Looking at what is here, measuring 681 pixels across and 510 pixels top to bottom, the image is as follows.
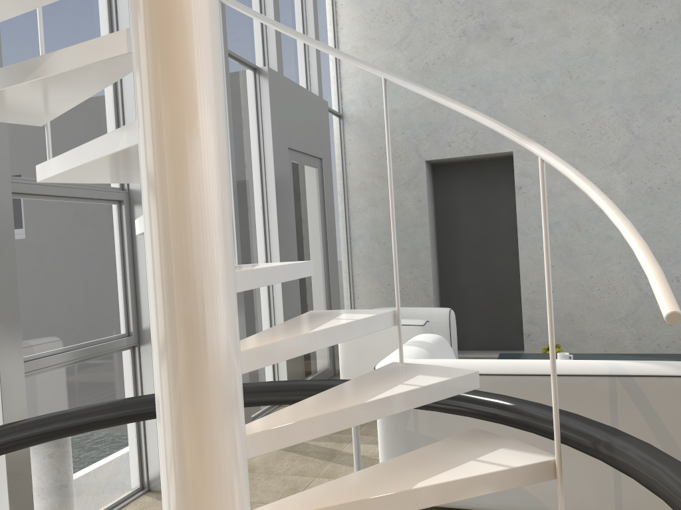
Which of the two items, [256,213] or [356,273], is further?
[356,273]

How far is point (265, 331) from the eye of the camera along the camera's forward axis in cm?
183

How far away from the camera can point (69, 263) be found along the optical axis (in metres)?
2.77

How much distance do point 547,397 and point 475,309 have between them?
4158mm

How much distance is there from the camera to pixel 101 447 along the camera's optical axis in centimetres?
290

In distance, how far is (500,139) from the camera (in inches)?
237

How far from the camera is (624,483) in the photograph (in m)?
2.31

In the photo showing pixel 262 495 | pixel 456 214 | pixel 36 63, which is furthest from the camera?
pixel 456 214

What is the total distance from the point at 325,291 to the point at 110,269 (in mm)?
2810

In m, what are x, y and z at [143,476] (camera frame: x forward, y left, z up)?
(3.16, 1.06, -1.19)

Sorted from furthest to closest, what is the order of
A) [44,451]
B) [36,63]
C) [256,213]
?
[256,213] → [44,451] → [36,63]

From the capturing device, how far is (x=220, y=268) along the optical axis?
132cm

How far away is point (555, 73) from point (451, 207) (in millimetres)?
1710

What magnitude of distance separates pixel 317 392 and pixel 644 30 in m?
5.08

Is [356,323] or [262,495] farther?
[262,495]

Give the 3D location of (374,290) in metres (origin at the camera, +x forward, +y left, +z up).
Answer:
(6.52, -0.38, -0.39)

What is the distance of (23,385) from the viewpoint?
2364 mm

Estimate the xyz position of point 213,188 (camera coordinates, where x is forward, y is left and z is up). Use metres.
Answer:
(1.31, 0.28, 0.15)

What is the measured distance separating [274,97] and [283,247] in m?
1.21

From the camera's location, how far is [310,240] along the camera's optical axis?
537 cm

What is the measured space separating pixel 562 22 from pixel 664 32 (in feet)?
2.99

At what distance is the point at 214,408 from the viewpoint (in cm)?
130

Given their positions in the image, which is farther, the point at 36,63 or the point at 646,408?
the point at 646,408
